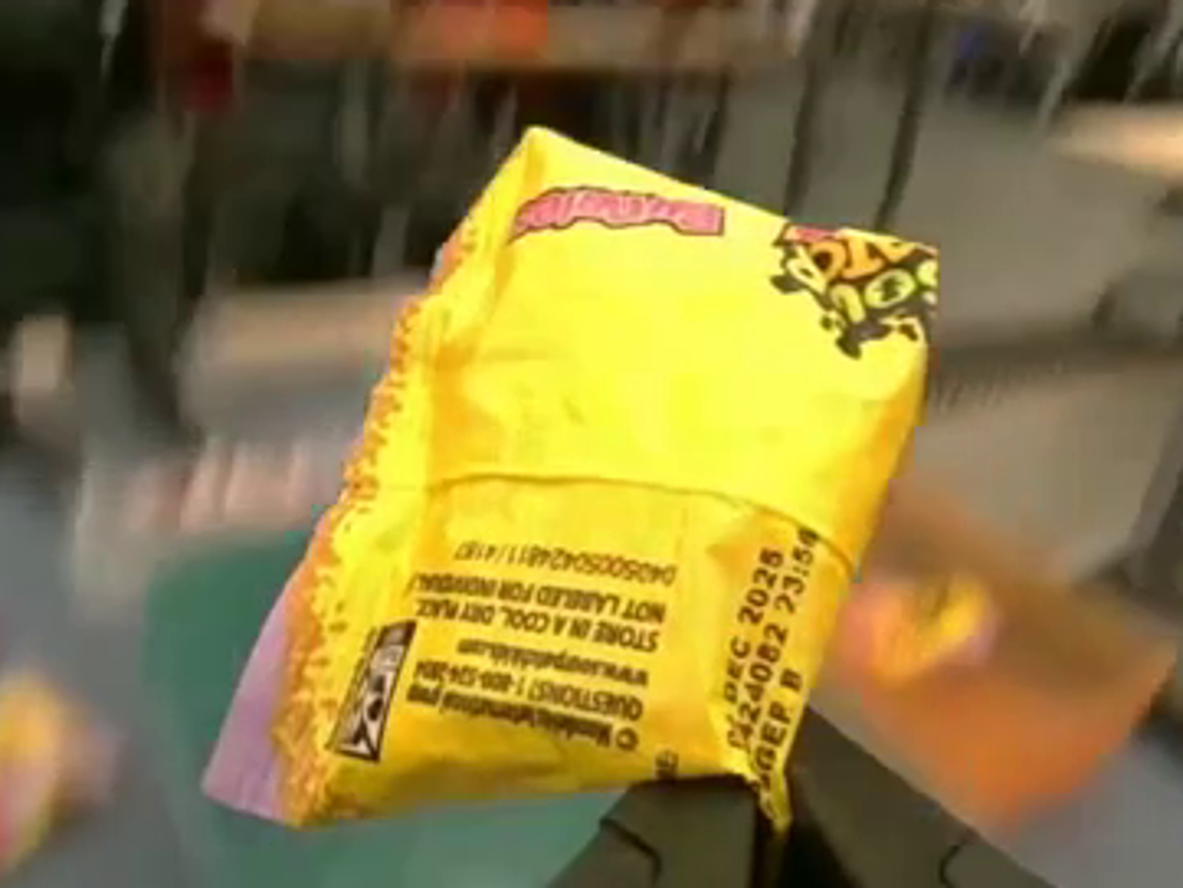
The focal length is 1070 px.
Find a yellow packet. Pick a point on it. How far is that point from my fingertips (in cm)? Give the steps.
Where the fingertips would meet: at (763, 730), depth ≈ 10.9 cm
Yellow packet: at (591, 483), depth ≈ 9.3 cm
Forward = object depth - fingertip depth = 9.3 - 10.9 = -1.6 cm
Right of the fingertips ≈ -1.7 cm
Down from the fingertips ≈ -2.4 cm
Distance = √(forward² + right² + down²) = √((-1.6)² + (-1.7)² + (-2.4)²) = 3.3 cm
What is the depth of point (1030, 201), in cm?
482.8
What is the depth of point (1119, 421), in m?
2.955
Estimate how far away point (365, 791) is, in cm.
9.2
